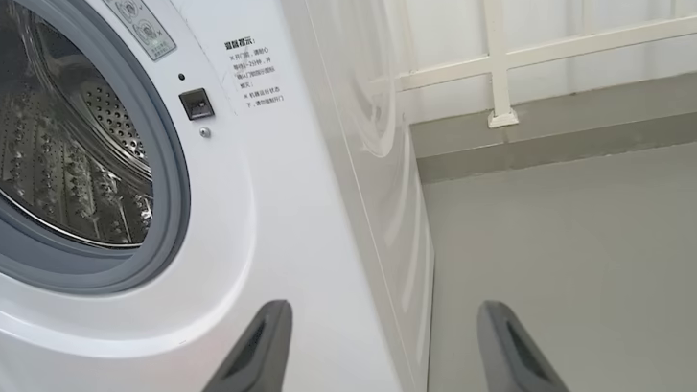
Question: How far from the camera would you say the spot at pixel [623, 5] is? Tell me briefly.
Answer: 120.1 cm, roughly.

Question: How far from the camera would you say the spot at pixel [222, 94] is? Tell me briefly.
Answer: 39.4 cm, roughly.

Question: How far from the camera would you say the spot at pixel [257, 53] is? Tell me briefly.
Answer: 35.8 cm, roughly.

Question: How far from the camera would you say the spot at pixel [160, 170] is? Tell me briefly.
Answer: 43.6 cm, roughly.

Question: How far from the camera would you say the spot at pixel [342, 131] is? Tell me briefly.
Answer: 42.4 cm, roughly.

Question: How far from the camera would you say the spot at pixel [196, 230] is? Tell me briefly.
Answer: 46.9 cm, roughly.

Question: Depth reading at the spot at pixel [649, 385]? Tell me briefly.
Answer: 57.1 cm.

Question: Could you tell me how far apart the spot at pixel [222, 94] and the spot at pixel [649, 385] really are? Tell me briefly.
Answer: Around 61.8 cm, point to point.

